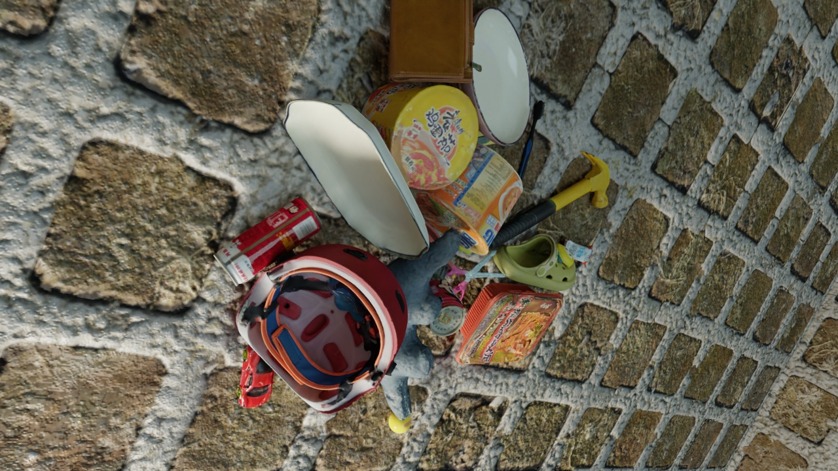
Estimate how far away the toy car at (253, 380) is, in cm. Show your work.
Edge pixels: (250, 347), (241, 406)
Physical span ~ 8.6 cm
Span in the image = sqrt((250 - 241)**2 + (406 - 347)**2) = 60 px
Focal length ~ 600 px
Depth = focal length * physical span / span in the image = 600 * 8.6 / 60 = 86.0 cm
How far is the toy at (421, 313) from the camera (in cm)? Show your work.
Edge pixels: (443, 234), (402, 419)
Physical span ~ 28.6 cm
Span in the image = sqrt((443 - 402)**2 + (419 - 234)**2) = 189 px
Depth = focal length * physical span / span in the image = 600 * 28.6 / 189 = 90.8 cm
